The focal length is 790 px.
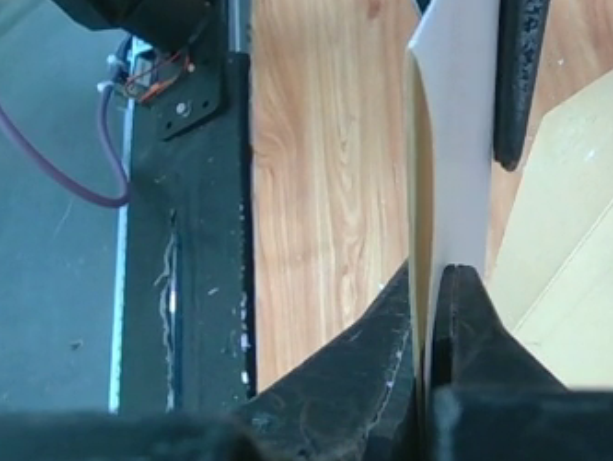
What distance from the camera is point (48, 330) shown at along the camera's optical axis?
67.7 cm

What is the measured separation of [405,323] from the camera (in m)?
0.110

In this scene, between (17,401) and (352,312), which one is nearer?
(352,312)

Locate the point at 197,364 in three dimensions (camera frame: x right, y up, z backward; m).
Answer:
(-0.067, -0.087, -0.549)

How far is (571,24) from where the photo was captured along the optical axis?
427 mm

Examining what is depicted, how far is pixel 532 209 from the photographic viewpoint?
40.7 cm

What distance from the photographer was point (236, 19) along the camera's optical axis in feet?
2.120

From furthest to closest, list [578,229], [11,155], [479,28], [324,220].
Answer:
[11,155] → [324,220] → [578,229] → [479,28]

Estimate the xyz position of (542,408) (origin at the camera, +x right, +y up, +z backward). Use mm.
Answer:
(10, -8, -33)

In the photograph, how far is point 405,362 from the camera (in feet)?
0.318

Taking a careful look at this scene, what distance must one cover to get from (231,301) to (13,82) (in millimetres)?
448

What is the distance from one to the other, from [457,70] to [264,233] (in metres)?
0.427

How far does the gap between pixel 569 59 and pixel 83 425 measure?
1.403 feet

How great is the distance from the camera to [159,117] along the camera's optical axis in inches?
26.14

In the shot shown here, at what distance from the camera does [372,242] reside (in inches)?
18.94

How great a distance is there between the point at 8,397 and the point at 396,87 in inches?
15.83

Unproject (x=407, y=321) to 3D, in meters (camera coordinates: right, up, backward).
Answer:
(0.015, -0.013, -0.111)

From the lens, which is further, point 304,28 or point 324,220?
point 304,28

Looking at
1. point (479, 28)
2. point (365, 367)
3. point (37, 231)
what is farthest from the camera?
point (37, 231)

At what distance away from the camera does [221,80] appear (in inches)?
24.37

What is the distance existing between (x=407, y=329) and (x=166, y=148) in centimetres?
55.8

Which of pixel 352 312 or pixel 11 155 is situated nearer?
pixel 352 312

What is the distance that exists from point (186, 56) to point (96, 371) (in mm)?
249
